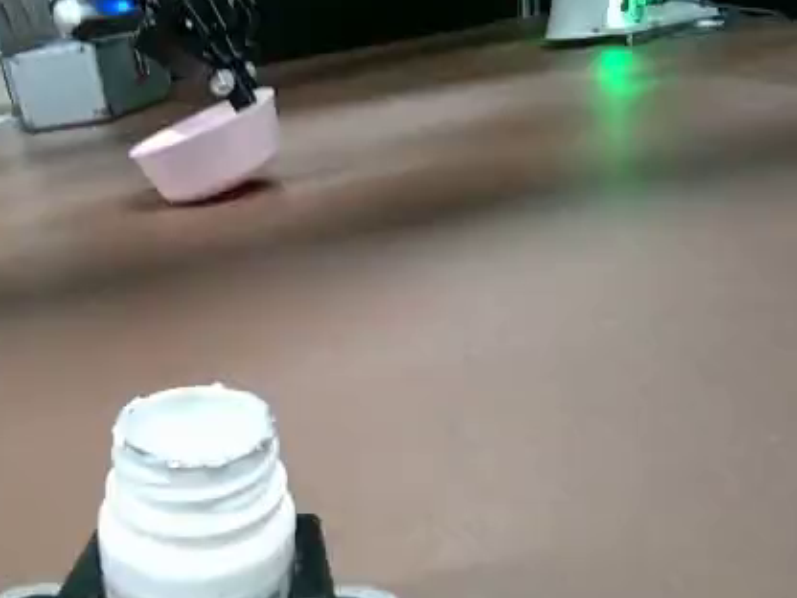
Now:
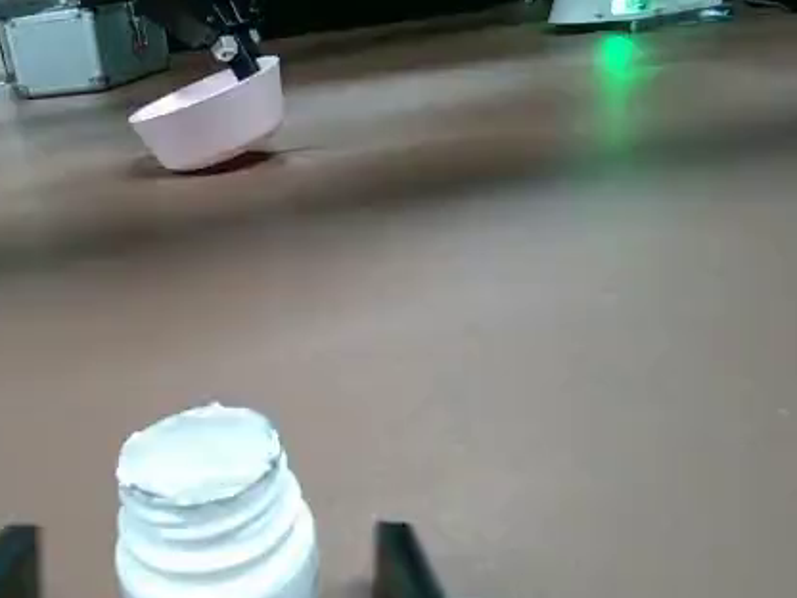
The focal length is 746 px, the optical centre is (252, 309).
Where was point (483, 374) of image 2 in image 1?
[483, 403]
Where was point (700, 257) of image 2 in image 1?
[696, 277]
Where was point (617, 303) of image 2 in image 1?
[615, 327]
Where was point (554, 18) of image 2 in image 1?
[551, 33]
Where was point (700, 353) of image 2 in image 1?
[696, 376]
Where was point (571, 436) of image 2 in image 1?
[570, 464]
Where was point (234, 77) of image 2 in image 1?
[232, 108]
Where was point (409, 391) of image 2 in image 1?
[410, 423]
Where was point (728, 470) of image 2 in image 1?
[725, 495]
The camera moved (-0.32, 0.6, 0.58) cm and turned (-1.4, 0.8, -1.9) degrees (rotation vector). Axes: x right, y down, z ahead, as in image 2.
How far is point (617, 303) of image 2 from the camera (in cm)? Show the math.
In image 1: (615, 327)
Lens distortion: small
Corrected for the turn = (615, 327) rotated by (1.4, -0.8, 1.9) degrees = (602, 320)
Shift in y = 320 - 303 = 17 px
Pixels from centre = 320 - 309 = 11 px
Depth = (focal length * move down - pixels from centre * move ahead) / shift = (746 * 0.6 - 11 * 0.58) / 17 = (447.6 - 6.38) / 17 = 441.22 / 17 = 26.0 cm
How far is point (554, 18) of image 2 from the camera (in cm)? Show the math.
In image 1: (551, 33)
Lens distortion: small
Corrected for the turn = (551, 33) rotated by (1.4, -0.8, 1.9) degrees = (551, 24)
Shift in y = 24 - 18 = 6 px, too small to triangulate
Estimated depth ~ 106.0 cm
